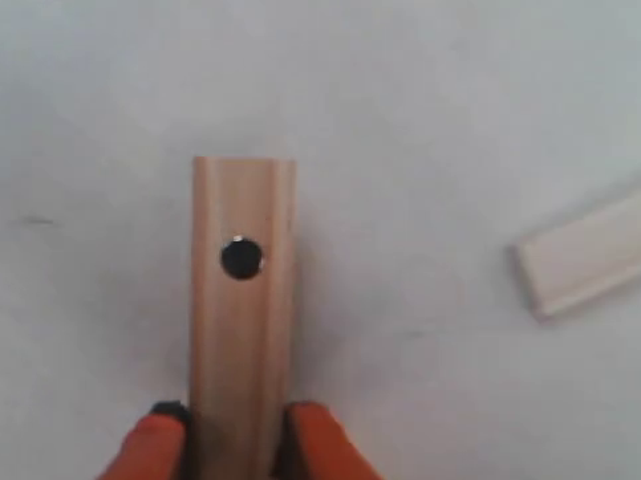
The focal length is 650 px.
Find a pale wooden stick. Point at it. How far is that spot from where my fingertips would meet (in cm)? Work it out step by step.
Where the fingertips would meet: pixel (239, 451), depth ≈ 12.0 cm
Pale wooden stick: pixel (242, 195), depth ≈ 10.1 cm
Ahead = object depth - fingertip depth = 10.1 - 12.0 = -1.9 cm
Right of the fingertips ≈ 0.0 cm
Down from the fingertips ≈ -4.5 cm
Total distance = √(ahead² + right² + down²) = √((-1.9)² + 0.0² + (-4.5)²) = 4.9 cm
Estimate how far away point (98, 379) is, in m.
0.15
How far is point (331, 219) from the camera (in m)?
0.14
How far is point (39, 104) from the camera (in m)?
0.14
